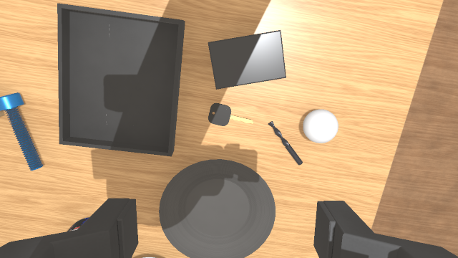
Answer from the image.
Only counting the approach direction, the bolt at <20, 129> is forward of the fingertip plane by 0.253 metres.
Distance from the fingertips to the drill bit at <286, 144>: 0.290 metres.
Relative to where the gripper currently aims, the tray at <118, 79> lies 0.136 metres to the left and 0.040 metres up.
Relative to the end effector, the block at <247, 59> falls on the right.
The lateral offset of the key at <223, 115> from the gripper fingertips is 0.005 metres to the left.
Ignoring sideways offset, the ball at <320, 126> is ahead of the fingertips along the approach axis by 0.240 metres.
